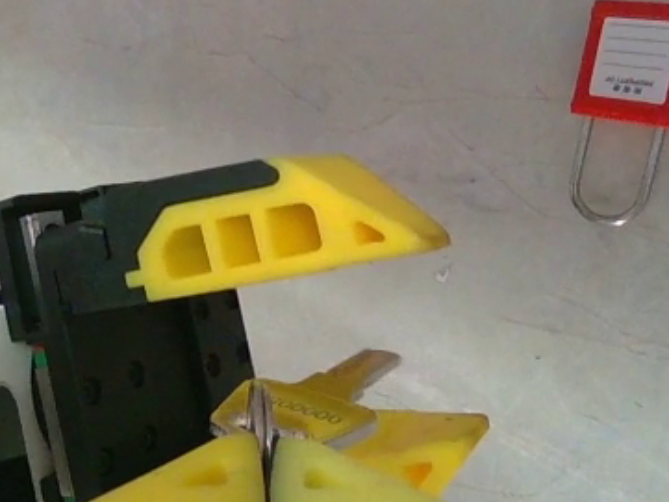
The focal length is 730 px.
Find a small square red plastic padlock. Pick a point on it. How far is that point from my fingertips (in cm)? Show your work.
Where the fingertips would meet: pixel (266, 479), depth ≈ 9.3 cm
Small square red plastic padlock: pixel (640, 62), depth ≈ 27.2 cm
Forward = object depth - fingertip depth = 27.2 - 9.3 = 17.9 cm
Right of the fingertips ≈ 14.3 cm
Down from the fingertips ≈ -8.9 cm
Total distance = sqrt(forward^2 + right^2 + down^2) = sqrt(17.9^2 + 14.3^2 + (-8.9)^2) = 24.6 cm
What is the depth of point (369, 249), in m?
0.144
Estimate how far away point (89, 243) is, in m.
0.159
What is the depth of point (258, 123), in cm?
40.4
